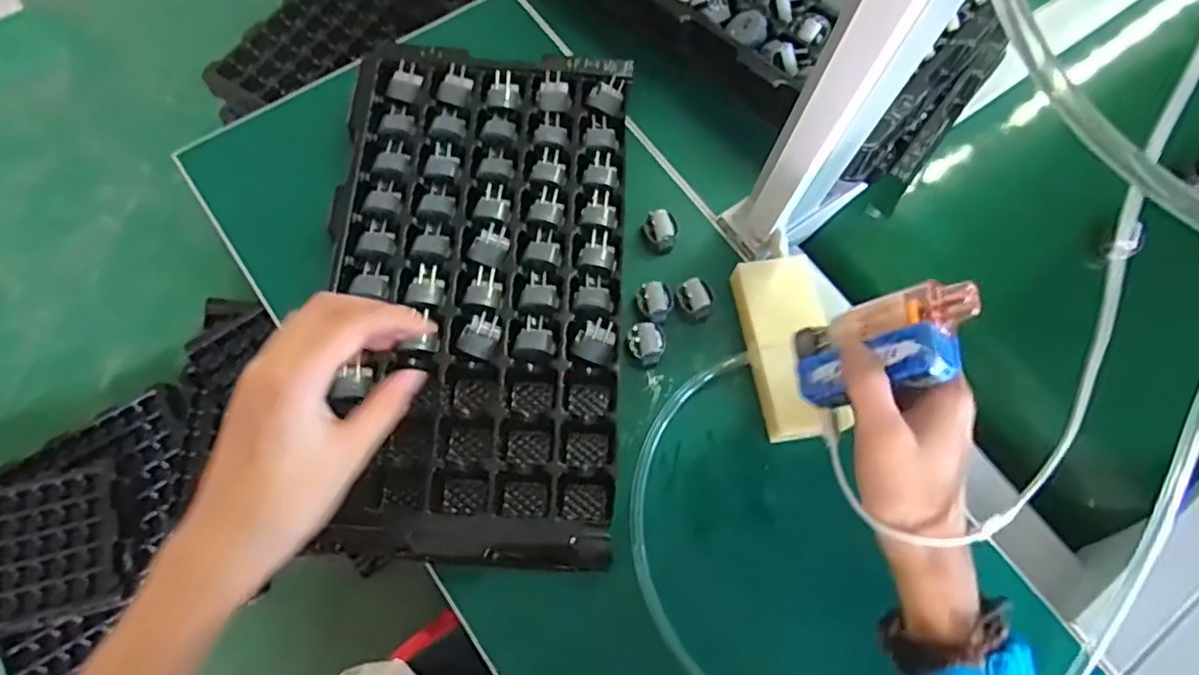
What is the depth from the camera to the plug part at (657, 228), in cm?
46.4
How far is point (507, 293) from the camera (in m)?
0.425
